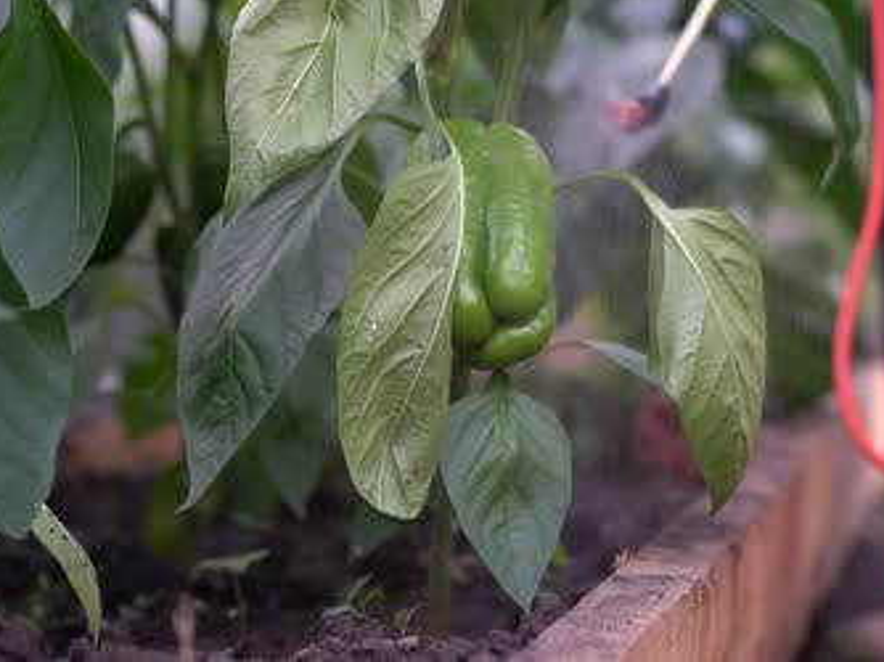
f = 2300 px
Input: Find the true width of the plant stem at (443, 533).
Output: 1.0cm.
